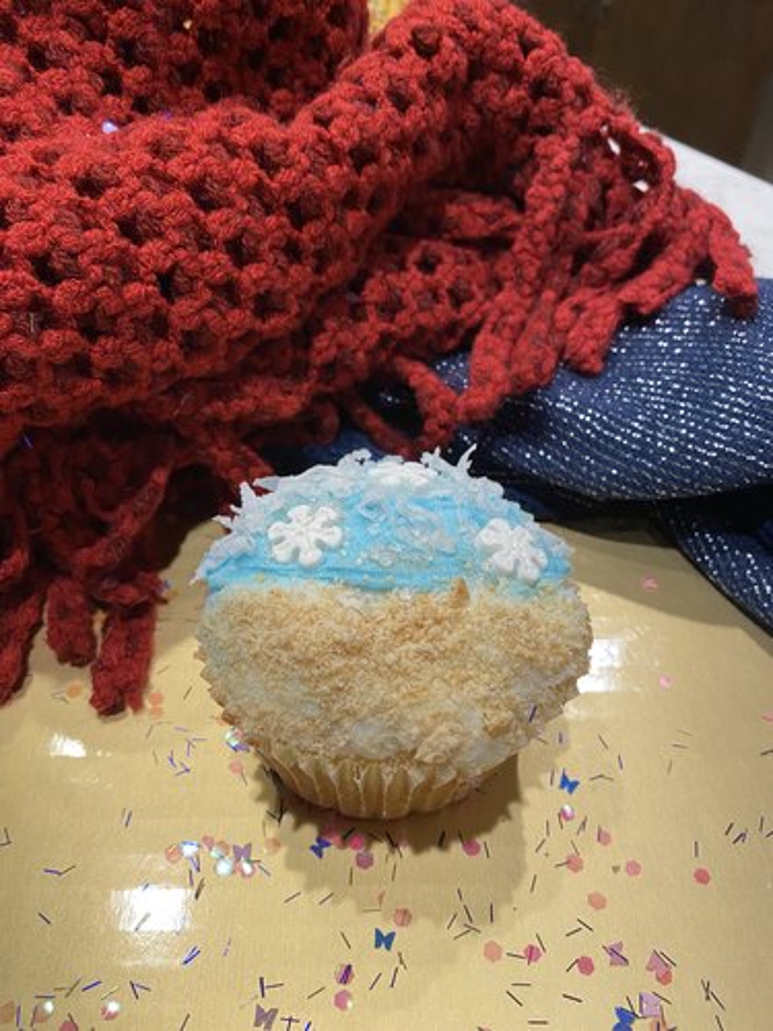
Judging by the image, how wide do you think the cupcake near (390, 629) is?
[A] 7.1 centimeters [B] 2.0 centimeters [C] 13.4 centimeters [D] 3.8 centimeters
A
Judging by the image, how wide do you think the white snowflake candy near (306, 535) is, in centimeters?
1.3 centimeters.
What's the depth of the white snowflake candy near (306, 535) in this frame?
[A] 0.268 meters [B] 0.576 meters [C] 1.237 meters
A
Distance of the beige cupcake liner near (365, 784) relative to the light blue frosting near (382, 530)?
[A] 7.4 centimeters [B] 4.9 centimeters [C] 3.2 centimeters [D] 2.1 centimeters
B
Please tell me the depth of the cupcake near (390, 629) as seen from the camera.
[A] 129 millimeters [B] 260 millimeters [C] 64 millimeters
B
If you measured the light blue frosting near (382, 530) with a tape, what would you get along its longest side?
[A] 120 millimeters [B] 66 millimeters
B
